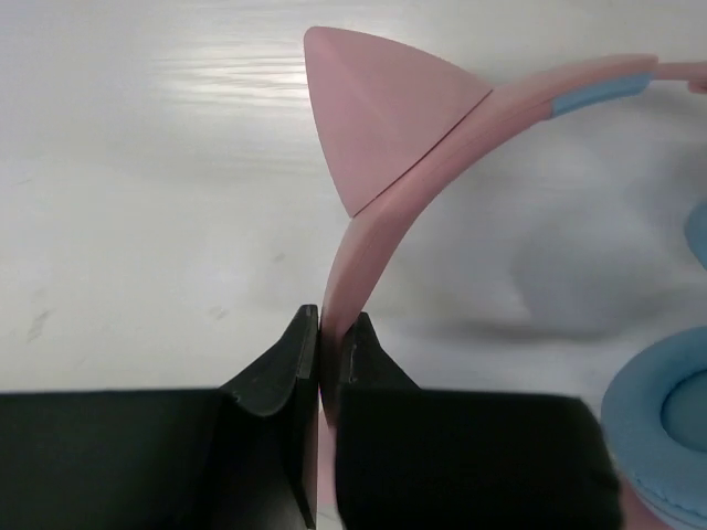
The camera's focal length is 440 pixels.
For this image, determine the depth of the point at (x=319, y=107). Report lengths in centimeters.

Approx. 11.9cm

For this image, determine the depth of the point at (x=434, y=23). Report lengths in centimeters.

Approx. 19.3cm

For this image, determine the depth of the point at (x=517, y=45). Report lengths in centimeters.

Approx. 19.3cm

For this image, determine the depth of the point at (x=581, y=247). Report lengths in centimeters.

Approx. 22.1cm

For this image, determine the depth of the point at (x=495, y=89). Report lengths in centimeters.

Approx. 10.6cm

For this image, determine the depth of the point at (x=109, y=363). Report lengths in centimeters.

Approx. 28.9cm

